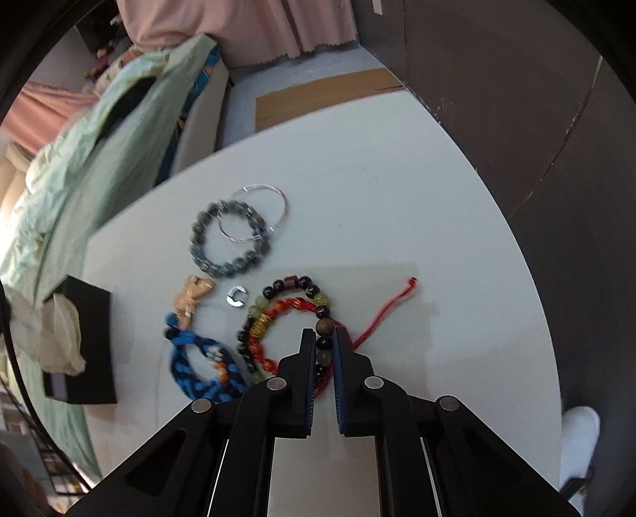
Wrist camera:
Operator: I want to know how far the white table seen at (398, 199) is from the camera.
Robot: 14.4 centimetres
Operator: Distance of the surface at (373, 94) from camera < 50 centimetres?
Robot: no
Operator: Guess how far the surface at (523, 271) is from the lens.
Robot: 10.9 centimetres
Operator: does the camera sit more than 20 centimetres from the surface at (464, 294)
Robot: no
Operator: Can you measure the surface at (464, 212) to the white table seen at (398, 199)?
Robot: 4.4 centimetres
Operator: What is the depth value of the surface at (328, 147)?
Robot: 17.0 centimetres
